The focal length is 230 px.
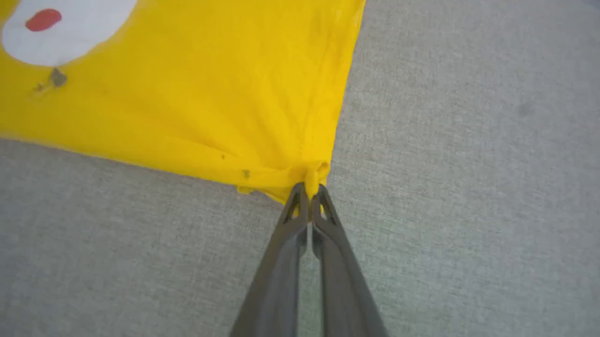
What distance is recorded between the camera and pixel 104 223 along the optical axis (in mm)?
108

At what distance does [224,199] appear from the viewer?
11.3 cm

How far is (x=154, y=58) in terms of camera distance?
12.5 cm

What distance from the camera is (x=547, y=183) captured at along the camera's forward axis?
13.0 centimetres

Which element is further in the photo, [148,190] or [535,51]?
[535,51]

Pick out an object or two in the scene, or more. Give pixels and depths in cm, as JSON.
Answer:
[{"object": "garment", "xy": [210, 93], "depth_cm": 12.2}]

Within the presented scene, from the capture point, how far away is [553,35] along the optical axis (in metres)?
0.172

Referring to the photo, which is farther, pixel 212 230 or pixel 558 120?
pixel 558 120

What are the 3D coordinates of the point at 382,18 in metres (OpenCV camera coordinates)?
(0.056, -0.101, 0.154)

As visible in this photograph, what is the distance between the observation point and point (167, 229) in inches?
4.29

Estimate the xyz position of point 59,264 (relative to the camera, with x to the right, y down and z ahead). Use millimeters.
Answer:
(-114, 46, 103)

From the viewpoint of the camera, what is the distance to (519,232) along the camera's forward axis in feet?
0.394

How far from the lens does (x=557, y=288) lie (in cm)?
11.4

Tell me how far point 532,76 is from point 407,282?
0.166m

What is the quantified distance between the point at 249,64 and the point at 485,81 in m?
0.149

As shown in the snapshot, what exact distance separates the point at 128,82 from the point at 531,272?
0.234 metres

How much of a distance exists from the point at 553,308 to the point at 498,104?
117 mm
